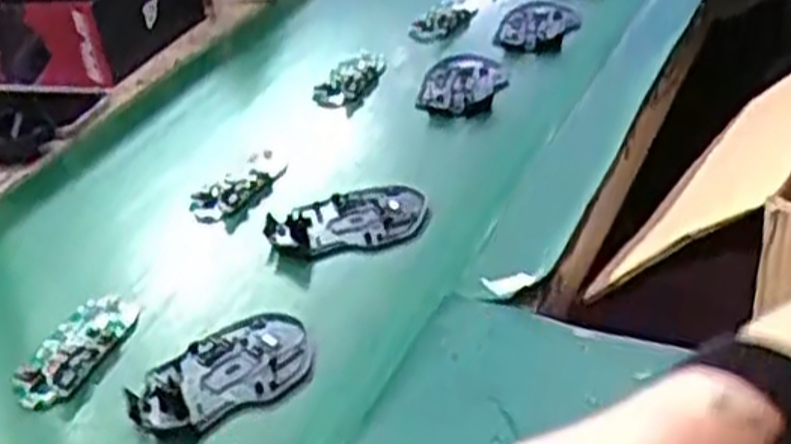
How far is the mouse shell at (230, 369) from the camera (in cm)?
61.1
